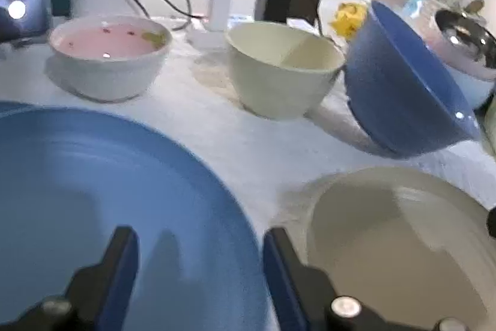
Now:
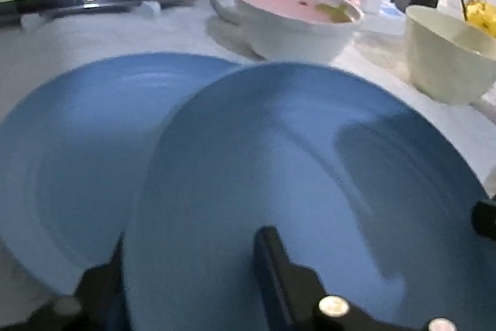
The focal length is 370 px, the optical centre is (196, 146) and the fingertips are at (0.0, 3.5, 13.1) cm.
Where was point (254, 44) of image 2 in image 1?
[69, 81]
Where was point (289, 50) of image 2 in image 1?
[95, 84]
